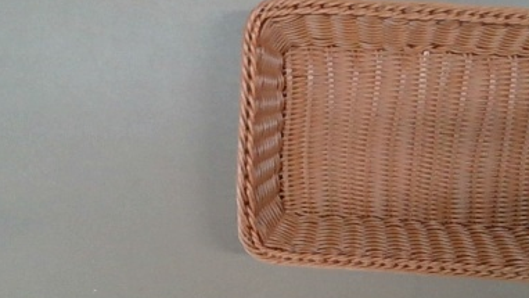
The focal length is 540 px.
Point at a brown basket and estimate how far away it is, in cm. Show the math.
Position in the image: (425, 137)
Endpoints: (426, 271), (441, 4)
Size in the image = √((441 − 426)² + (271 − 4)²) = 267 px
Actual size ≈ 24.4 cm
Distance from the camera = focal length × actual size ÷ size in the image = 540 × 24.4 ÷ 267 = 49.3 cm
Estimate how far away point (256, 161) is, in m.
0.51
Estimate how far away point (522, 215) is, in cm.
55.1
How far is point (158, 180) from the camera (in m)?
0.57
